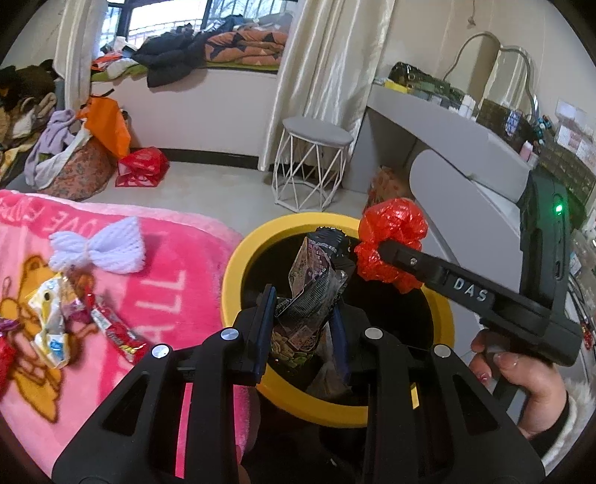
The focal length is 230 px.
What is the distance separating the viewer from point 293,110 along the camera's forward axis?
107.3cm

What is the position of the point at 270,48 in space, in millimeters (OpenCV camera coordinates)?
(-148, -1024, 931)

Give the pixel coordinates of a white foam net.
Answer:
(99, 247)

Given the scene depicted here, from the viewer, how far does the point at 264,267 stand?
10.48 inches

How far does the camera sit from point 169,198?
1.08 metres

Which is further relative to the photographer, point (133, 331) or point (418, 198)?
point (418, 198)

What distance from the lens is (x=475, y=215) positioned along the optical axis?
425mm

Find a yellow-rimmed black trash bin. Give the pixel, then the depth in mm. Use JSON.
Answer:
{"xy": [238, 260], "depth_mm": 226}

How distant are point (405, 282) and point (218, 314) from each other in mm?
173

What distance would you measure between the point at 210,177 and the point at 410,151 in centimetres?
128.2

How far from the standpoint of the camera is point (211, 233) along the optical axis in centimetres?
29.1

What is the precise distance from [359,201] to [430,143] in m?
0.84

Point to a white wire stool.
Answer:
(311, 164)

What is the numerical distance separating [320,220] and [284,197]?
0.97 meters

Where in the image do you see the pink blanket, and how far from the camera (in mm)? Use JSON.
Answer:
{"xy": [167, 282], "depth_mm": 210}

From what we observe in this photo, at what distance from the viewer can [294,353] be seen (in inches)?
4.29

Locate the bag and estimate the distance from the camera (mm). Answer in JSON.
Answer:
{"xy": [394, 227], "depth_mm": 166}

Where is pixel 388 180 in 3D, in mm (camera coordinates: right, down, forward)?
(451, -284, 1055)

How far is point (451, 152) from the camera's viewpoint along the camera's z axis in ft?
1.64

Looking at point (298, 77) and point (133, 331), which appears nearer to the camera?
point (133, 331)

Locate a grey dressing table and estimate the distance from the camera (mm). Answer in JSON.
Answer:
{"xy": [465, 148], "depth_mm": 447}

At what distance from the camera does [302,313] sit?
0.10 meters

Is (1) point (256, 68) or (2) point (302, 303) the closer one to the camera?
(2) point (302, 303)
